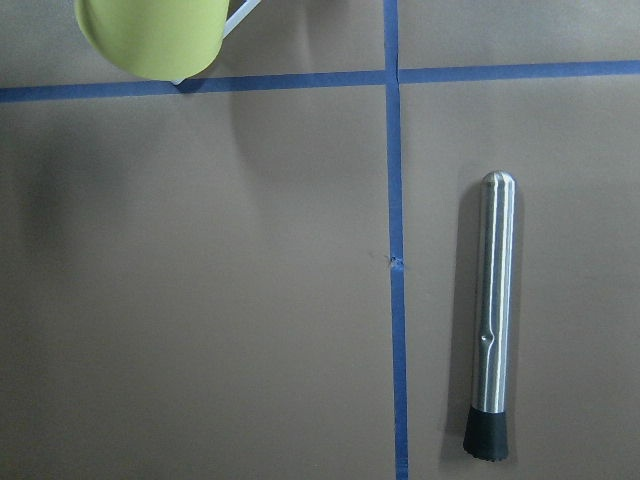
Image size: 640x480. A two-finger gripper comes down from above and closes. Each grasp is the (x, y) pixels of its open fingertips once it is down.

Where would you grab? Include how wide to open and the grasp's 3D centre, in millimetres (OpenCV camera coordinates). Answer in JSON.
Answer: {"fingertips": [[460, 314], [519, 316]], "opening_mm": 45, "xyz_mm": [126, 55, 347]}

